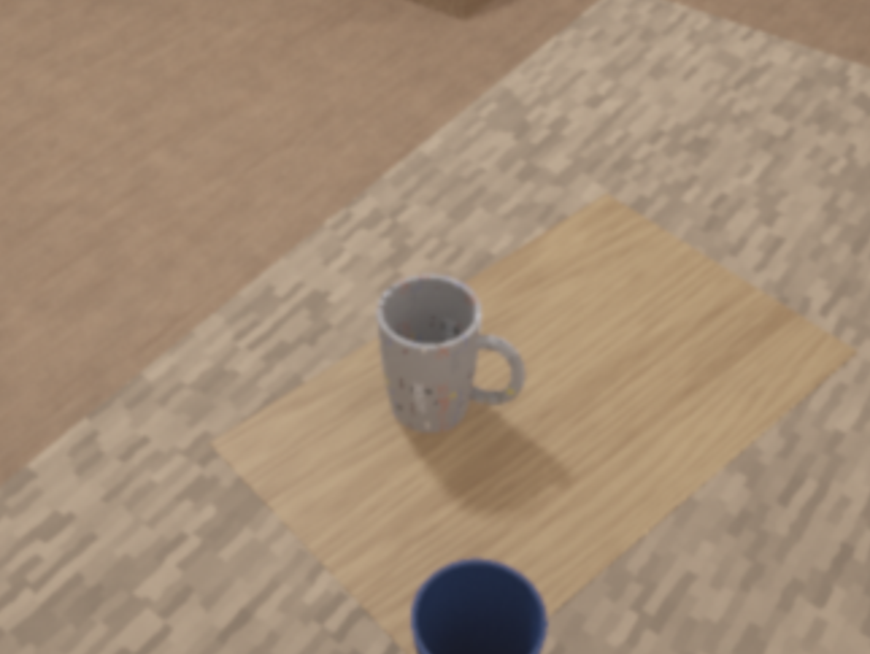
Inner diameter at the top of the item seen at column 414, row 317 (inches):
2.5
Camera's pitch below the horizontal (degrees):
46
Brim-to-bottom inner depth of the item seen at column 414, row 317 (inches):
3.5
